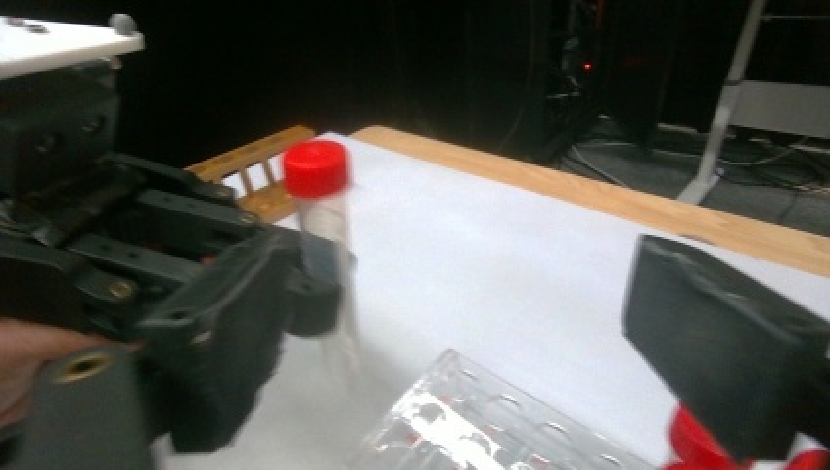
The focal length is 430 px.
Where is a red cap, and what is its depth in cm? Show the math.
Position in the image: (316, 165)
Endpoints: (284, 169), (347, 169)
Apparent size = 347 − 284 = 63 px
True size ≈ 1.9 cm
Distance from the camera = focal length × true size ÷ apparent size = 430 × 1.9 ÷ 63 = 13.0 cm
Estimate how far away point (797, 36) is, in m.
1.373
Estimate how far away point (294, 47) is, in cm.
136.1
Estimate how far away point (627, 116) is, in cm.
176.0
